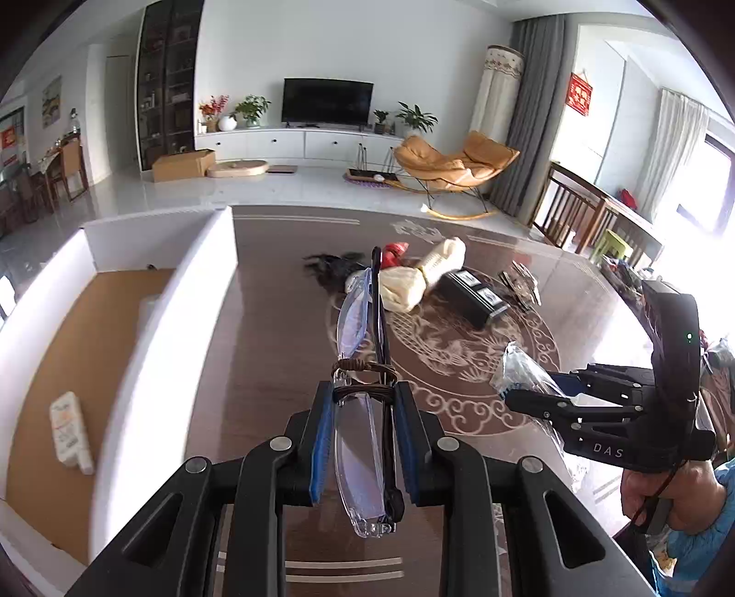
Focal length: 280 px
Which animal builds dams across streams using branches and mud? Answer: The beaver
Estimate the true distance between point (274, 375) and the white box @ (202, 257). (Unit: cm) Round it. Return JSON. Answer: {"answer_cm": 15}
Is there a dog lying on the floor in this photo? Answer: No, there is no dog in the photo.
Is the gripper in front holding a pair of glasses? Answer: Yes, the gripper is holding a pair of glasses.
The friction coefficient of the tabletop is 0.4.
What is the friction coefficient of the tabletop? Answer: The friction coefficient of the tabletop is 0.4.
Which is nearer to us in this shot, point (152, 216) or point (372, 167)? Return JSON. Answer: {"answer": "point (152, 216)"}
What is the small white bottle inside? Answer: The open white box
